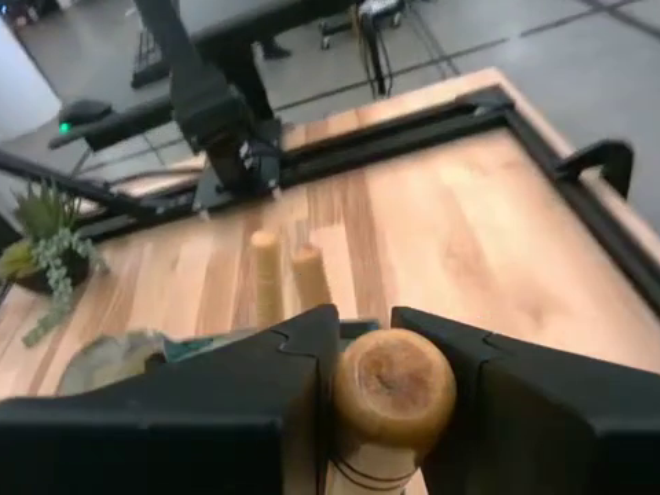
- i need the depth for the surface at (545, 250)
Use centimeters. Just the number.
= 41.5
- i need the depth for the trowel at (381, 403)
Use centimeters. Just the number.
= 8.9
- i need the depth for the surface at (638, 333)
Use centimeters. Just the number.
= 33.4
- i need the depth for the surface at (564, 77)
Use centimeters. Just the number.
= 219.7
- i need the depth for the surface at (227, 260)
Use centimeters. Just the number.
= 53.8
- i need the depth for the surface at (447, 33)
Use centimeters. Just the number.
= 296.8
